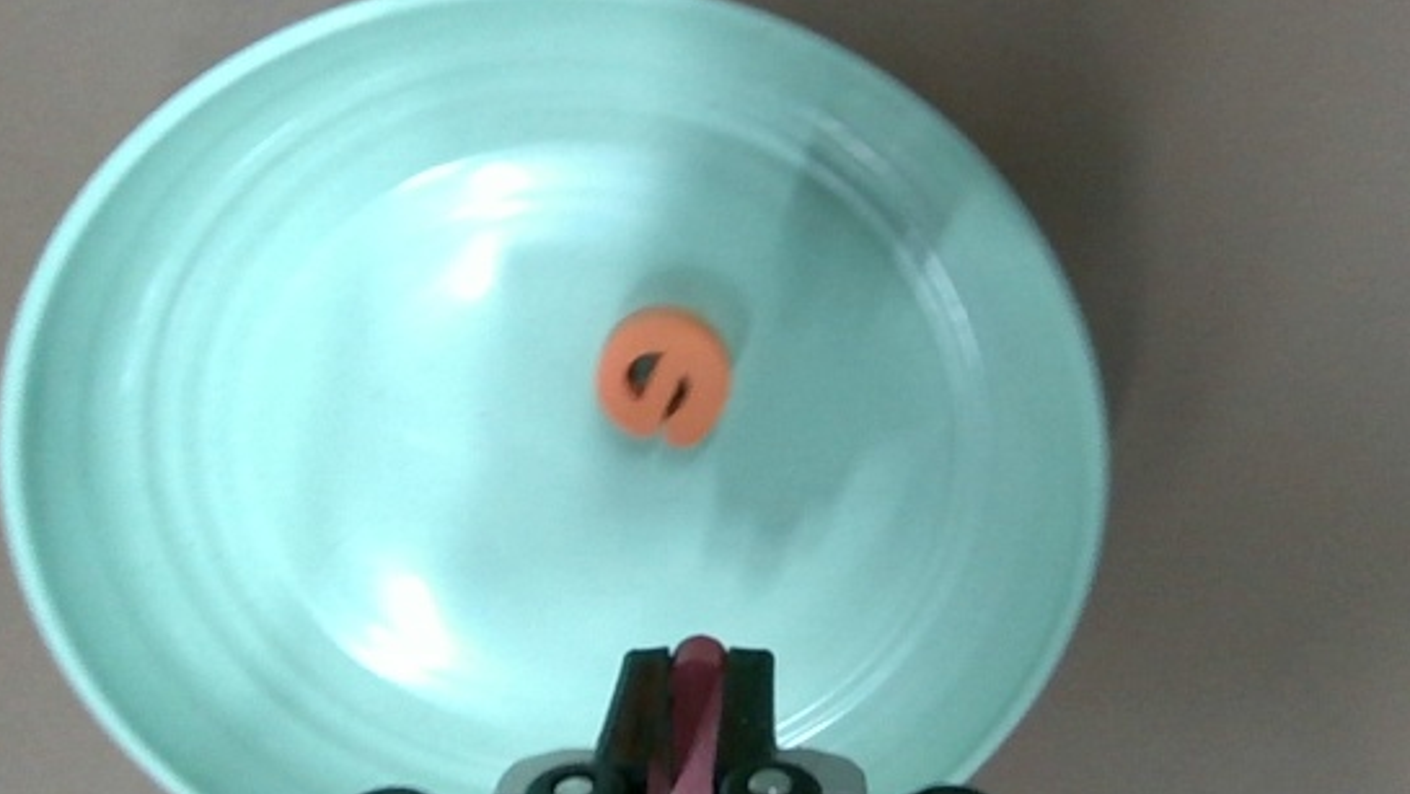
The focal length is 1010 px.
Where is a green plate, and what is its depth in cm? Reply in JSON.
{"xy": [345, 544], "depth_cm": 20.2}
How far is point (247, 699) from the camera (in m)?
0.203
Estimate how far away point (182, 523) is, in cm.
19.5
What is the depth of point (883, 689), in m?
0.217
